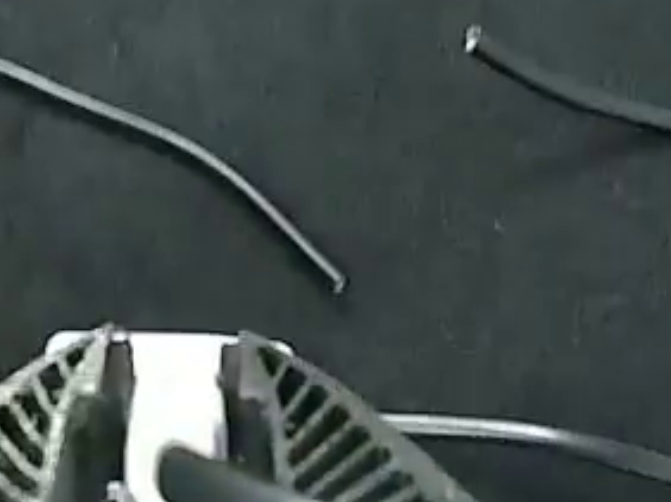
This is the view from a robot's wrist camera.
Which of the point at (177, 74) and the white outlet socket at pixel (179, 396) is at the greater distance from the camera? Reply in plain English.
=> When the point at (177, 74) and the white outlet socket at pixel (179, 396) are compared by camera distance, the farther is the point at (177, 74).
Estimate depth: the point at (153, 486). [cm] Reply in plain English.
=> From where the picture was taken, the point at (153, 486) is about 11.9 cm away.
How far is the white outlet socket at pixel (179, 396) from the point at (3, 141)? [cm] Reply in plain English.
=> Going straight from the white outlet socket at pixel (179, 396) to the point at (3, 141) covers 13.3 cm.
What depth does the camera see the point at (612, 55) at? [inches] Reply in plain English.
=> The z-distance from the camera to the point at (612, 55) is 10.1 in.
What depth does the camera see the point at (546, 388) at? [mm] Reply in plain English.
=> The camera sees the point at (546, 388) at a depth of 228 mm.
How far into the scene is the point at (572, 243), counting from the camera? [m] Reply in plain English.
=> Seen from the camera, the point at (572, 243) lies at a depth of 0.239 m.
